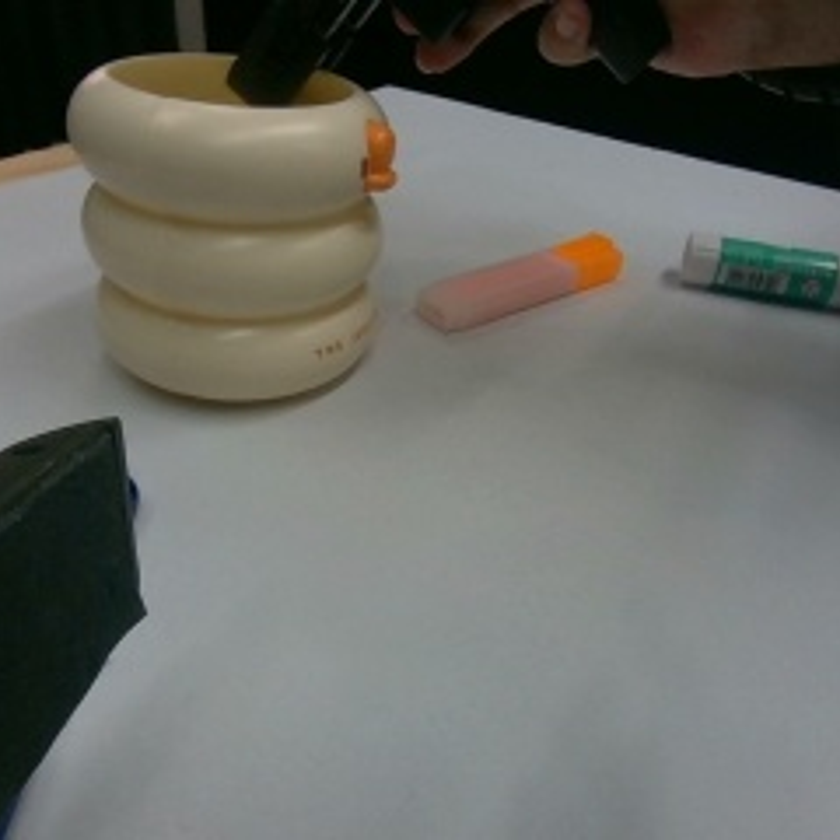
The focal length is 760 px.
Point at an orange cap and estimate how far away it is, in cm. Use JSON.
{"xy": [589, 253], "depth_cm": 37.2}
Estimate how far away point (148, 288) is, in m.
0.239
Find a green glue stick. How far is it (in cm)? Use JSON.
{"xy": [806, 278], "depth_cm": 37.1}
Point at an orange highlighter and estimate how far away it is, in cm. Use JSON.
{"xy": [498, 288], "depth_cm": 34.0}
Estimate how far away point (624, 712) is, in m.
0.182
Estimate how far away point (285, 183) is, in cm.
22.5
